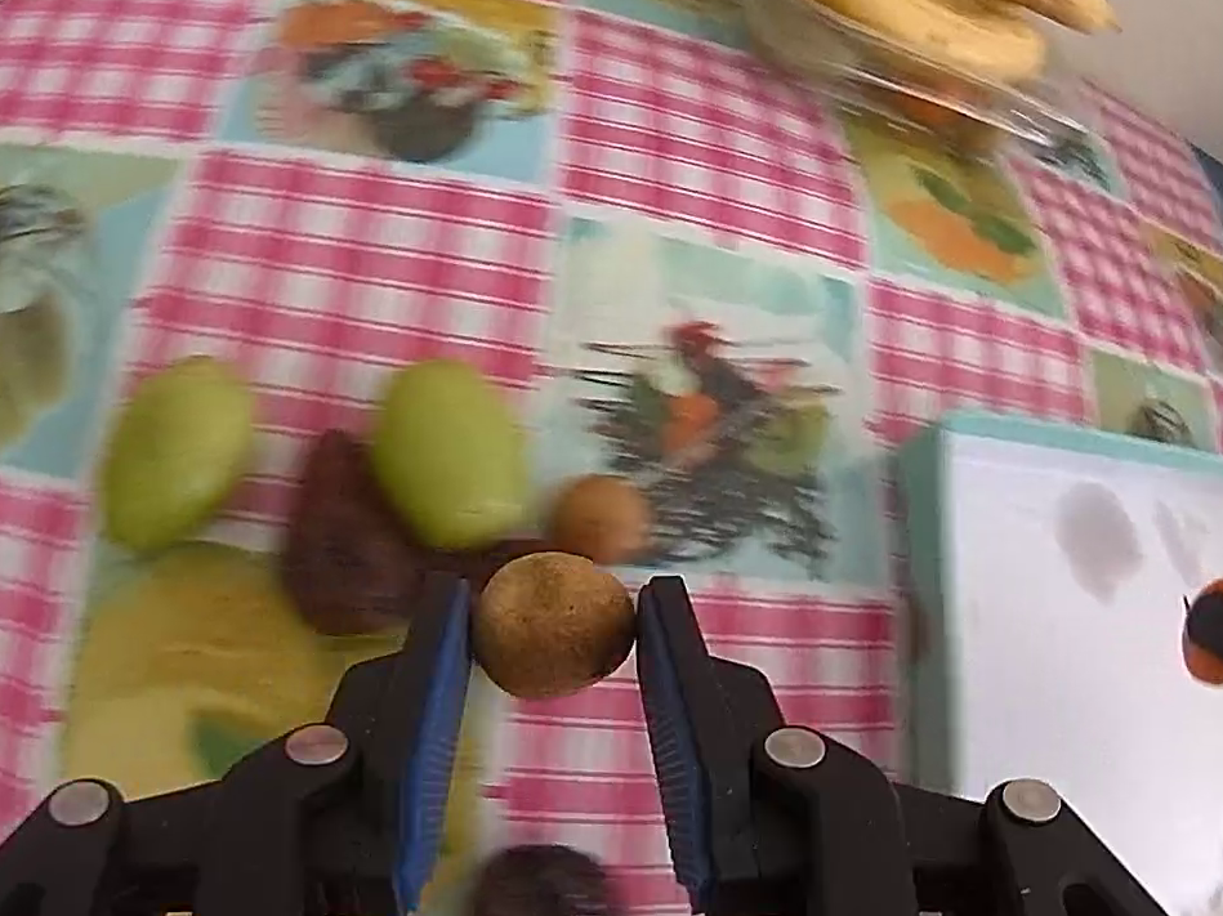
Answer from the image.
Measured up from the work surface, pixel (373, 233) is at 0.0 in.
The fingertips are 3.0 in off the work surface.
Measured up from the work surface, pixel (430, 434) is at 1.2 in.
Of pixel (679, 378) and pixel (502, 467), pixel (502, 467) is higher.
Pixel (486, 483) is 1.1 in above the work surface.
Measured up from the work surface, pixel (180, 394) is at 1.2 in.
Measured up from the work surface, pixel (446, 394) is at 1.2 in.
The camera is 8.2 in above the work surface.
